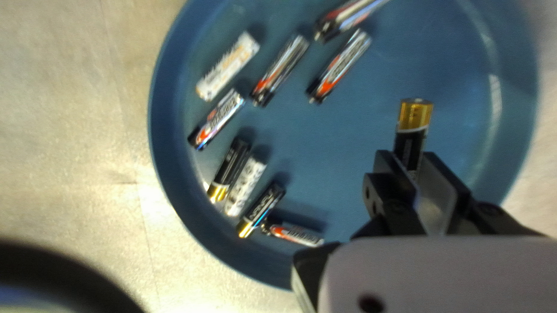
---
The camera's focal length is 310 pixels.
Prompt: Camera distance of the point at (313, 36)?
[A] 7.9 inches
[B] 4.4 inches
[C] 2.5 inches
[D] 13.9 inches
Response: A

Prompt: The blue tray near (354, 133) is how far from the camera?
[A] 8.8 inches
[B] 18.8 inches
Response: A

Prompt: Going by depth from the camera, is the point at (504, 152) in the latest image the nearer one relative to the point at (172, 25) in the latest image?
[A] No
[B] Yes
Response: A

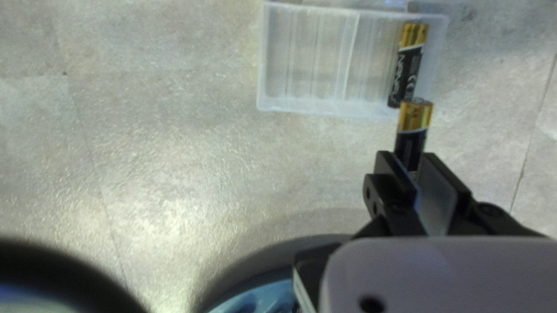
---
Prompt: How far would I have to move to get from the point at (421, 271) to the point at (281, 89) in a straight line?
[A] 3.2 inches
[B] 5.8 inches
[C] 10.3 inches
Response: B

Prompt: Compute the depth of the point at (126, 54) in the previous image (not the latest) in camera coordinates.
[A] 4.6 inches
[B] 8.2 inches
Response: B

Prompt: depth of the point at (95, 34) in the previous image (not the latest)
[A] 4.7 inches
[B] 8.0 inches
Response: B

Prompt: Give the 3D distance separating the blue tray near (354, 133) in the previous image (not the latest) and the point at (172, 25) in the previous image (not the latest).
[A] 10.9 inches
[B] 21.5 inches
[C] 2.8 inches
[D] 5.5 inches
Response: D

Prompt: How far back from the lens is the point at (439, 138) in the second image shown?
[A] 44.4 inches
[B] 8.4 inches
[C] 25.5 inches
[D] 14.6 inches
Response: B

